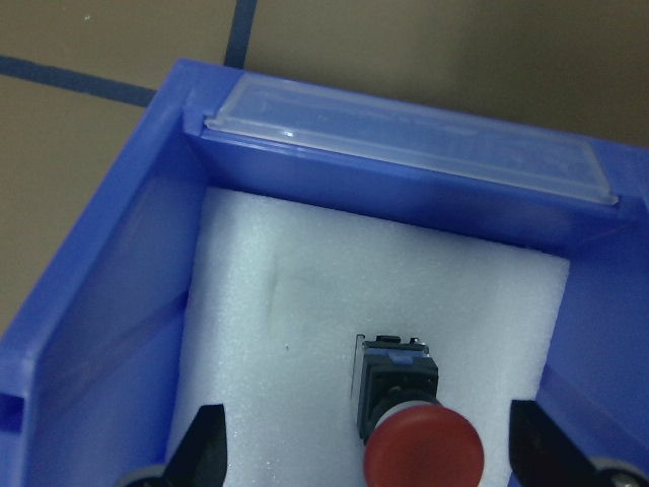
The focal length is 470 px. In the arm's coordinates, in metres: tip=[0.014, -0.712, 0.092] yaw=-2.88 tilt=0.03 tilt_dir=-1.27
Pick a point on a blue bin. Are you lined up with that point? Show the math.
Blue bin: pixel (91, 344)
Spot straight below the gripper: (363, 414)
Error right in the image ~ -0.083 m
Error up in the image ~ 0.030 m
Image right, in the arm's axes = (cos(yaw), sin(yaw)) = (cos(-2.88), sin(-2.88)) = (-0.966, -0.259)
Image up, in the arm's axes = (-sin(yaw), cos(yaw)) = (0.259, -0.966)
Move = error right * image right + error up * image up = -0.083 * (-0.966, -0.259) + 0.030 * (0.259, -0.966) = (0.088, -0.007) m
Goal = tip + move = (0.014, -0.712) + (0.088, -0.007) = (0.102, -0.719) m
Length of the move = sqrt(0.088**2 + (-0.007)**2) = 0.088 m
Lined up (within 0.02 m)? 0.088 >= 0.02, so no
